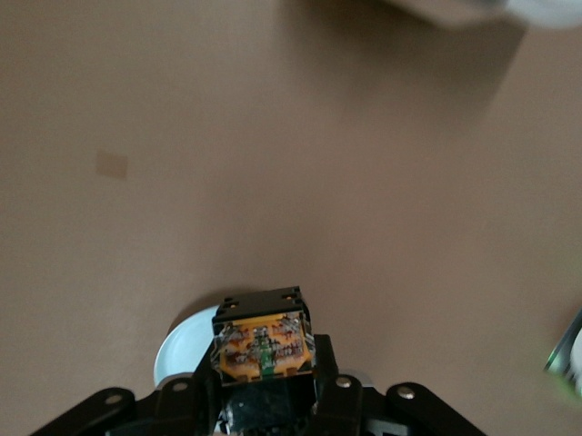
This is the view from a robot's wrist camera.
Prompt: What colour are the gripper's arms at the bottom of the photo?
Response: They are black.

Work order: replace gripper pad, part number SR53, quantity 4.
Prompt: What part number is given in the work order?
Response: The part number is SR53.

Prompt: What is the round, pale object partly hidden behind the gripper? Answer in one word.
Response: Plate

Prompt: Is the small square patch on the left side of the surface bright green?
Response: No, it's brown.

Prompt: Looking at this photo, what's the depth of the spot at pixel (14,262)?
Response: 37.3 cm

